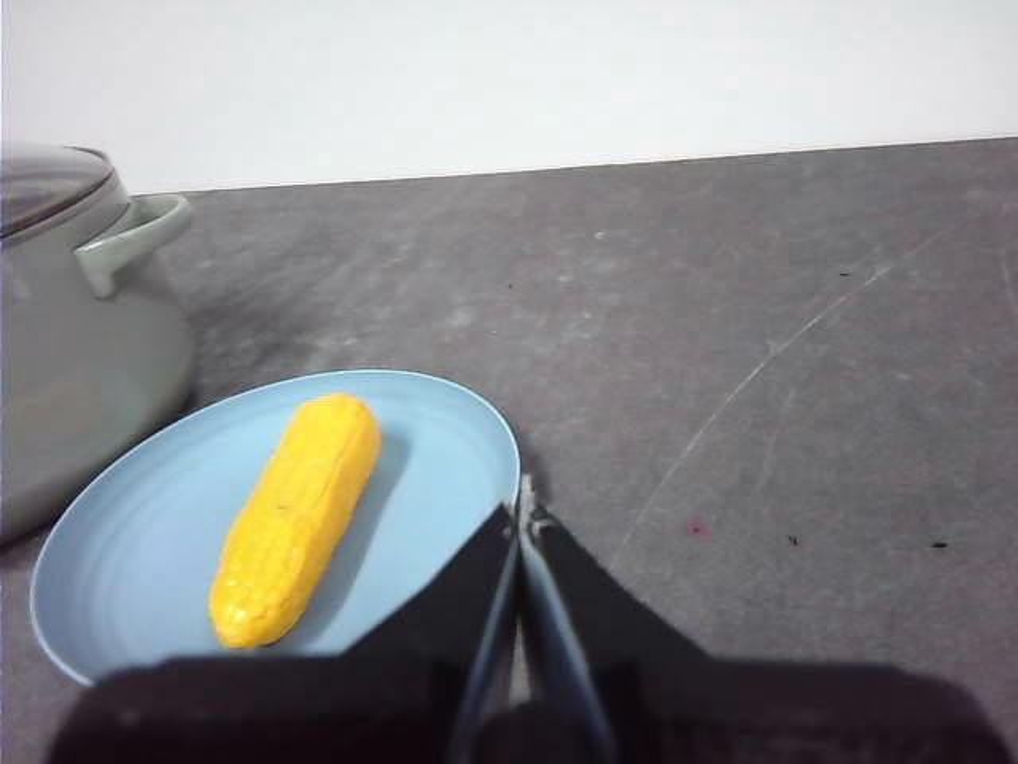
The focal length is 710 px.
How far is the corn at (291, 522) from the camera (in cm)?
27.3
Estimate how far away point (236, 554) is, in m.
0.263
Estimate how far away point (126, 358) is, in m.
0.345
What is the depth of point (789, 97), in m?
0.683
